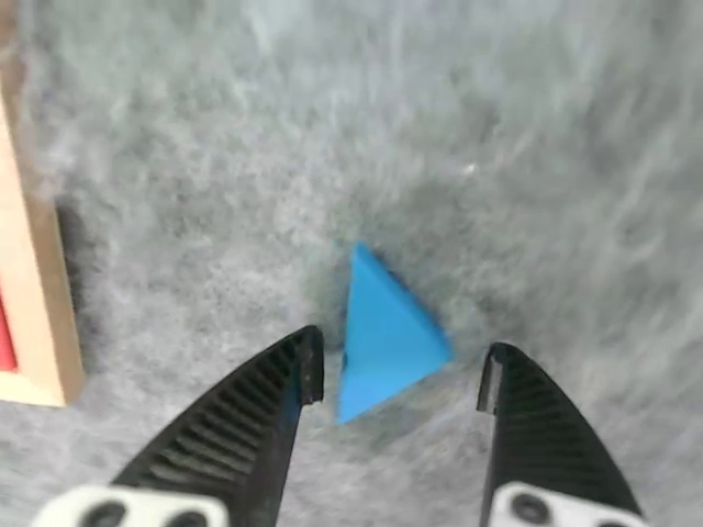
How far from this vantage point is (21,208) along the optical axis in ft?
0.32

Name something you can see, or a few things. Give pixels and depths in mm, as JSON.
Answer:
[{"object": "light-blue triangle", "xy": [385, 331], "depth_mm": 112}]

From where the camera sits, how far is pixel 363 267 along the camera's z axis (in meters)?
0.10

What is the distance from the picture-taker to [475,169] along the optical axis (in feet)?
0.32

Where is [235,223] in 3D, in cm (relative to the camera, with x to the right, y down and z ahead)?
(-2.7, -0.9, 10.5)

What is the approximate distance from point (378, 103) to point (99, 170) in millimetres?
58

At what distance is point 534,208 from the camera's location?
0.10 m

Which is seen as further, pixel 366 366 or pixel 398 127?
pixel 366 366

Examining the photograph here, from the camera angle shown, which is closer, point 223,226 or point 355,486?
point 223,226

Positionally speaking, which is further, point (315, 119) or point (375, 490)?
point (375, 490)

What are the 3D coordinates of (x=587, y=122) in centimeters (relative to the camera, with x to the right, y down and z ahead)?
(4.2, -2.6, 9.2)

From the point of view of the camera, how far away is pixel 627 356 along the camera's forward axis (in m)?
0.12

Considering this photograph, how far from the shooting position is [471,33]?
8.6cm

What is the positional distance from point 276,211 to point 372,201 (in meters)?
0.02

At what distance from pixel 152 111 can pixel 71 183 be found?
25 mm

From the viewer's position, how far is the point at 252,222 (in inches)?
4.12

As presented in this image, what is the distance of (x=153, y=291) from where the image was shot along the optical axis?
11.4 cm

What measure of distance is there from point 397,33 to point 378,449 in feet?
0.34
